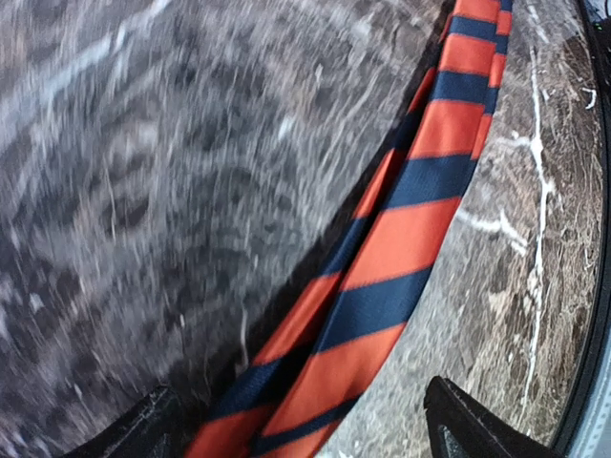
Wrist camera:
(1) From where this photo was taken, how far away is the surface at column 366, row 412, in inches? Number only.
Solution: 4.7
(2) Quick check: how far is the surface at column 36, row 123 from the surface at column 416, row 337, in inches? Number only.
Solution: 7.0
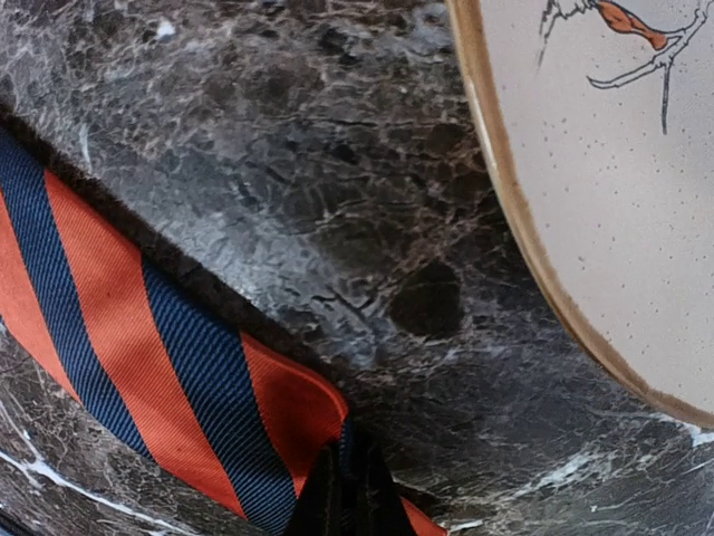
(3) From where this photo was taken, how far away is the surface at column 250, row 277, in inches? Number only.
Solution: 3.1
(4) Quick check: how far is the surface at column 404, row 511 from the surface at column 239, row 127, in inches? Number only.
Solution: 3.2
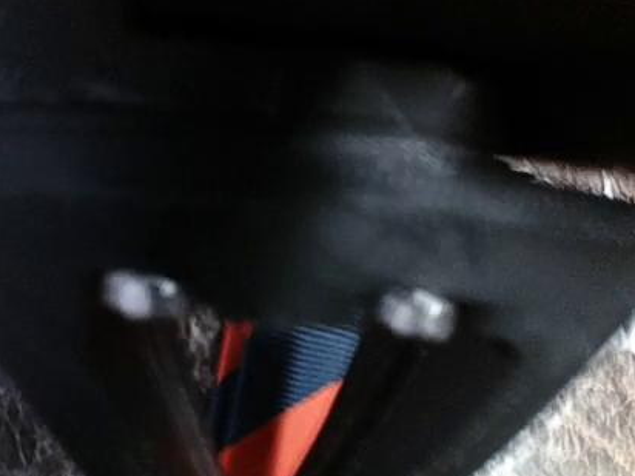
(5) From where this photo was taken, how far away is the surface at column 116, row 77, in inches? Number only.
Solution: 1.1
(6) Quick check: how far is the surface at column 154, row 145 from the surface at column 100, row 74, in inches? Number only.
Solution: 0.2
